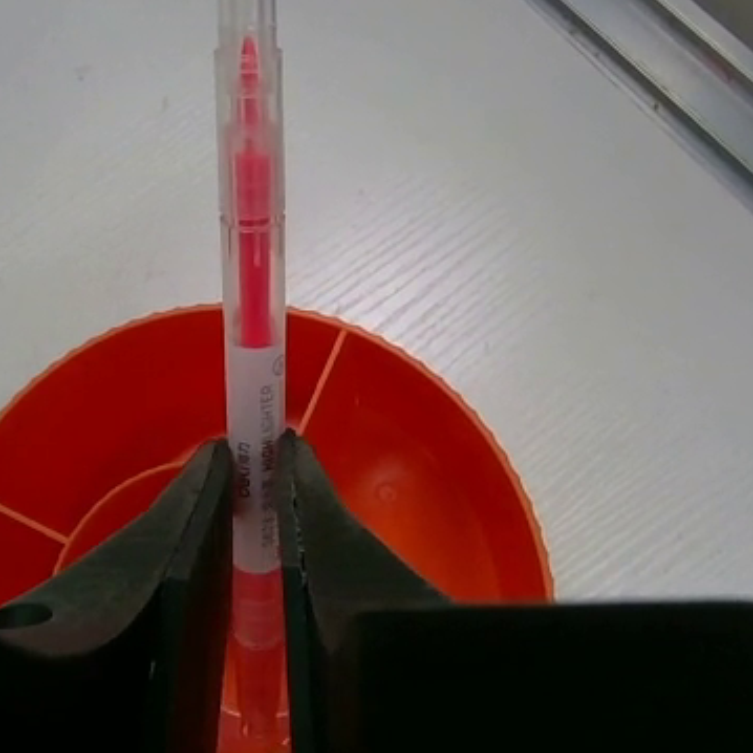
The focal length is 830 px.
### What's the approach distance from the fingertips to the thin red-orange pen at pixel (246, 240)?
approx. 0.5 in

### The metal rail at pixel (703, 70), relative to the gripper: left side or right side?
right

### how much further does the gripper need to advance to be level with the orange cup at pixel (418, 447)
approx. 1.3 in

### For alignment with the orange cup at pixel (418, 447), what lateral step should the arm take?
right 1.5 in

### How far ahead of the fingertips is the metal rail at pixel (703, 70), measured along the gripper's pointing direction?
approx. 8.7 in

